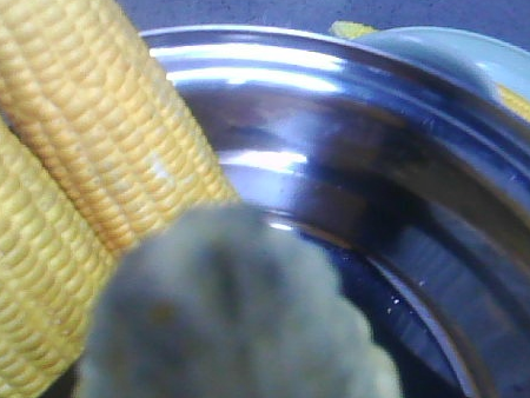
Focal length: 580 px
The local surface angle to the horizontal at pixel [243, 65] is 57°.
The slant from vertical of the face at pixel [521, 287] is 11°.
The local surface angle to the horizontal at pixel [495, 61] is 40°.
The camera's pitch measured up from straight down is 40°.
